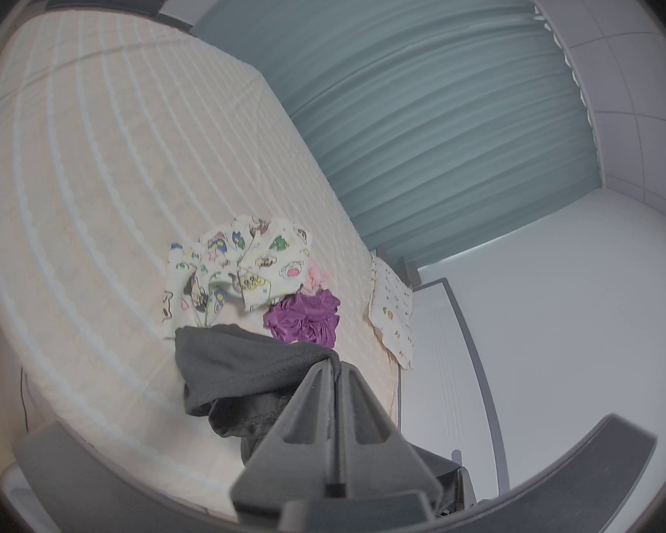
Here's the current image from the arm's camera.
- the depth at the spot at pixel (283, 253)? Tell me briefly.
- I'd estimate 427 mm.
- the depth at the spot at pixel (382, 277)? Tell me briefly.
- I'd estimate 1222 mm.
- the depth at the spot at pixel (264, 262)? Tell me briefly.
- I'd estimate 393 mm.
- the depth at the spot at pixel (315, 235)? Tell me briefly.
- I'd estimate 799 mm.
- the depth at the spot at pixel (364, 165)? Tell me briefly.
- I'd estimate 1450 mm.
